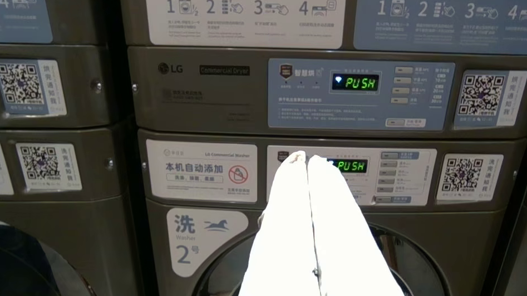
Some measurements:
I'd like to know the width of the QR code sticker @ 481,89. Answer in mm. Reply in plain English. The estimated width of the QR code sticker @ 481,89 is 66 millimeters.
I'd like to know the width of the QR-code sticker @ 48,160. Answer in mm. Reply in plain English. The estimated width of the QR-code sticker @ 48,160 is 95 millimeters.
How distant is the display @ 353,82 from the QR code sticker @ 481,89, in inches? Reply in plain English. The distance of the QR code sticker @ 481,89 from the display @ 353,82 is about 8 inches.
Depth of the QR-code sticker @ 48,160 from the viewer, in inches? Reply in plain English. Looking through the camera, the QR-code sticker @ 48,160 is about 25 inches away.
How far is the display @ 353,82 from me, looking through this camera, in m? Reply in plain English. Along the camera's viewing axis, the display @ 353,82 is 0.56 meters out.
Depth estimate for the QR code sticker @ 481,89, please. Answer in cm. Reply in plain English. Along the camera's viewing axis, the QR code sticker @ 481,89 is 57 centimeters out.
